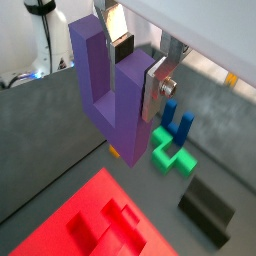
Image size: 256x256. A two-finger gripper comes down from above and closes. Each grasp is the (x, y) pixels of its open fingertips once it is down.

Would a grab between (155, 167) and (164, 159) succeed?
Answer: Yes

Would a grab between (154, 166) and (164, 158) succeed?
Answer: Yes

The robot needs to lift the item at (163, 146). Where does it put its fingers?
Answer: [[149, 135], [166, 153]]

